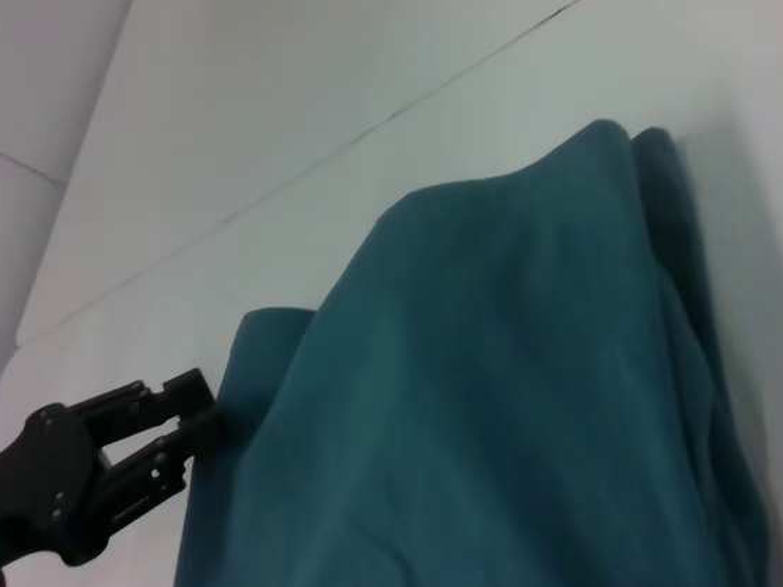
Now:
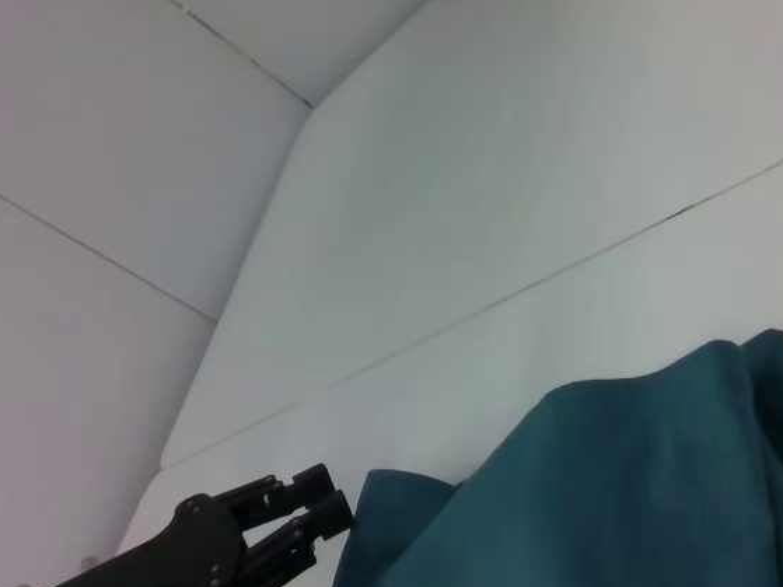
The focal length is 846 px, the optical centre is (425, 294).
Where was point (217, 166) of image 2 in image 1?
[46, 7]
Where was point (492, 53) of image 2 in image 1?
out of view
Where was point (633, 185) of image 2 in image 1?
out of view
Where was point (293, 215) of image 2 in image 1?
[139, 60]
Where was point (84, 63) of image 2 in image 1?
out of view
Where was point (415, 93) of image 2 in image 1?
out of view
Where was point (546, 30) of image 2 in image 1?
out of view
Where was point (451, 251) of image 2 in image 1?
[312, 83]
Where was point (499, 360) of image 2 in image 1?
[367, 196]
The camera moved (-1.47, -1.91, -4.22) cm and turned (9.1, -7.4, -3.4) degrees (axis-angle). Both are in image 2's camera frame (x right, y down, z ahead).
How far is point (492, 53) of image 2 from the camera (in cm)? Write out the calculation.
In image 1: out of view, so can't triangulate
Depth by eye: about 80.0 cm
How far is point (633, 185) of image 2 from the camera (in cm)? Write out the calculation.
In image 1: out of view, so can't triangulate
Depth by eye: about 49.8 cm
